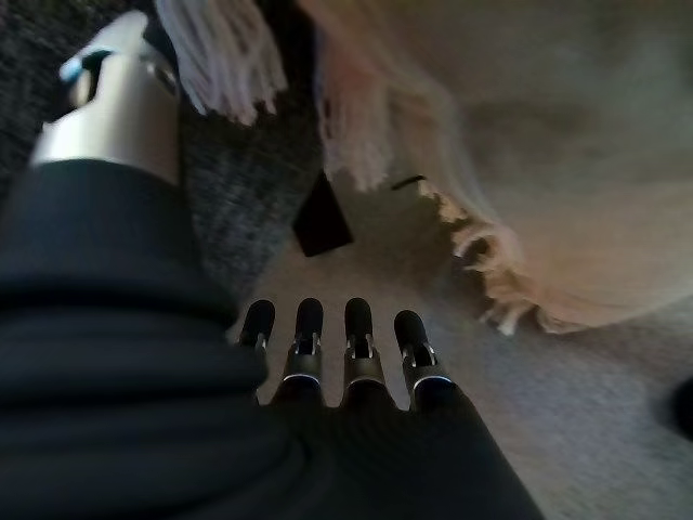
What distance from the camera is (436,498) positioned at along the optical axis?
0.064m

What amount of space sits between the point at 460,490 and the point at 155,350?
64mm

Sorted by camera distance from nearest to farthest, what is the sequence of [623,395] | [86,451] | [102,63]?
[86,451]
[102,63]
[623,395]

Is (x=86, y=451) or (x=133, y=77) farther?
(x=133, y=77)

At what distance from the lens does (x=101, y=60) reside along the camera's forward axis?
6.2 centimetres

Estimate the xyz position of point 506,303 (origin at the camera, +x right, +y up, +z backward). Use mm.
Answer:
(189, -66, -346)

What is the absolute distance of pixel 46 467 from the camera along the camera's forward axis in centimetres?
3.8

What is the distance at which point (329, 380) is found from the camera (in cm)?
42.9

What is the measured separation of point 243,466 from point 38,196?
0.047 metres

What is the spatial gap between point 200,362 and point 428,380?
0.287ft

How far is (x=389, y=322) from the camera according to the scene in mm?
401

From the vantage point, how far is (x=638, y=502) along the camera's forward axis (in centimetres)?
28.1

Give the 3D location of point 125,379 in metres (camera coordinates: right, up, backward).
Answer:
(-0.025, -0.018, -0.043)

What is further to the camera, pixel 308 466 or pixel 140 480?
pixel 308 466

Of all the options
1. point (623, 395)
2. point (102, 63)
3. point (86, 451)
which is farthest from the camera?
point (623, 395)

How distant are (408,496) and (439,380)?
0.180 ft

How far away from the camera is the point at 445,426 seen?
0.088m

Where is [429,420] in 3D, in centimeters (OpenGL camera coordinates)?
(2.8, -4.8, -8.9)

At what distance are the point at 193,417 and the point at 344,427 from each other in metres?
0.041

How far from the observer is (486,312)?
354 mm

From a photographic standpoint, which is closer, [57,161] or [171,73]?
[57,161]

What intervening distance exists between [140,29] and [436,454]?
0.114 meters

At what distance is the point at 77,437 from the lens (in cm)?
4.1
